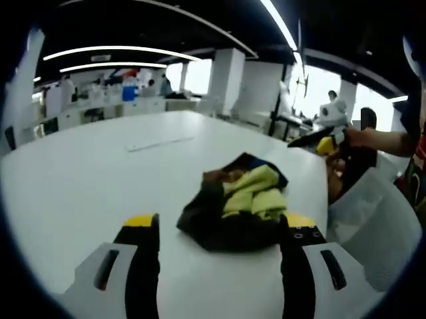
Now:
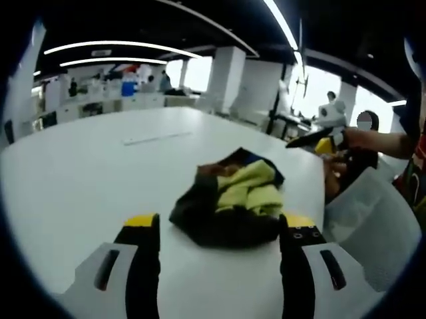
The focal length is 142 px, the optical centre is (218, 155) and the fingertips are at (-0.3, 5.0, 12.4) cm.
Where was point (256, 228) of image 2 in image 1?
[261, 232]
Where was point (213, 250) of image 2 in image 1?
[219, 254]
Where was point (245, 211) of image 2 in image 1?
[251, 216]
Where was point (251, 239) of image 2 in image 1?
[256, 243]
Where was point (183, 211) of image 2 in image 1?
[191, 218]
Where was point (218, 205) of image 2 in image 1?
[224, 211]
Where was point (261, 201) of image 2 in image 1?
[266, 205]
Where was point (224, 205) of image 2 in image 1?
[230, 211]
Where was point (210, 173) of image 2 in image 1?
[216, 180]
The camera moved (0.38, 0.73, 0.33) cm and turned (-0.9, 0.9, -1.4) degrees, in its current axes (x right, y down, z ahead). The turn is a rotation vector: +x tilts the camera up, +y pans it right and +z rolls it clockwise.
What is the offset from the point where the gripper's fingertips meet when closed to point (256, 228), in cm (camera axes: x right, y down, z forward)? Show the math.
Match in image 1: (261, 232)
Lens distortion: too large to triangulate
Estimated depth ≈ 18.2 cm
Right of the camera ≈ 5.6 cm
Down from the camera ≈ 10.7 cm
Offset = (right, down, depth) − fingertips = (5.6, 10.7, 18.2) − (-0.3, 5.0, 12.4) = (5.9, 5.7, 5.8) cm
Would the fingertips close on that exact spot? no
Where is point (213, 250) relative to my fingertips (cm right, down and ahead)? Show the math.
Match in image 1: (219, 254)
Lens distortion: too large to triangulate
Estimated depth ≈ 17.1 cm
Right of the camera ≈ -0.6 cm
Down from the camera ≈ 13.7 cm
Offset = (right, down, depth) − fingertips = (-0.6, 13.7, 17.1) − (-0.3, 5.0, 12.4) = (-0.3, 8.7, 4.7) cm
Would the fingertips close on that exact spot? no
